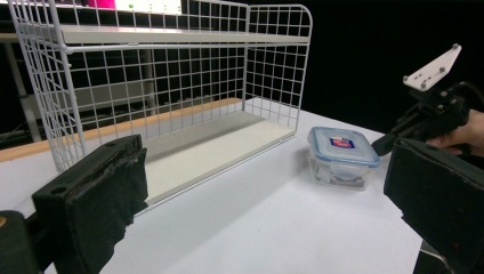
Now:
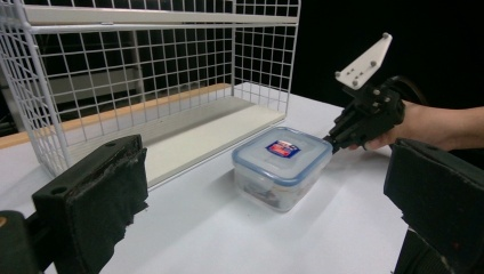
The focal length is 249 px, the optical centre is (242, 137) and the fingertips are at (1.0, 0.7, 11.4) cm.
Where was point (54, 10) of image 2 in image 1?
[87, 33]
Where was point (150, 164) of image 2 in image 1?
[162, 177]
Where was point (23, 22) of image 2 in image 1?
[60, 43]
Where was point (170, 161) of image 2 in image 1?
[182, 174]
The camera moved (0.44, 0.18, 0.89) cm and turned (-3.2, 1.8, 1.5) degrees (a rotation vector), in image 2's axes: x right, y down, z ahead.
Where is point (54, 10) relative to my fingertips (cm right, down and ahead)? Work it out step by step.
Match in image 1: (87, 33)
Lens distortion: small
Without the rotation = (87, 33) rotated by (3.2, -1.8, -1.5) degrees = (69, 18)
Disparity in x = 69 - 54 = 15 px
Pixels from centre = 69 - 242 = -173 px
Depth = (focal length * move right - pixels from centre * move ahead) / disparity = (249 * 0.44 - (-173) * 0.89) / 15 = (109.56 - (-153.97)) / 15 = 263.53 / 15 = 17.6 cm
Right of the camera ~ -13.5 cm
Down from the camera ~ -9.1 cm
From the fingertips = (right, down, depth) - fingertips = (-13.5, -9.1, 17.6) - (1.0, 0.7, 11.4) = (-14.5, -9.8, 6.2) cm
Between the fingers? no
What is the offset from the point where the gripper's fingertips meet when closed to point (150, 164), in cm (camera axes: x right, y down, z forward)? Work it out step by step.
Match in image 1: (162, 177)
Lens distortion: small
Without the rotation = (162, 177) rotated by (3.2, -1.8, -1.5) degrees = (155, 165)
Disparity in x = 155 - 150 = 5 px, too small to triangulate
Depth ~ 33.5 cm
Right of the camera ~ -12.5 cm
Down from the camera ~ 3.8 cm
From the fingertips = (right, down, depth) - fingertips = (-12.5, 3.8, 33.5) - (1.0, 0.7, 11.4) = (-13.5, 3.1, 22.1) cm
Between the fingers? no
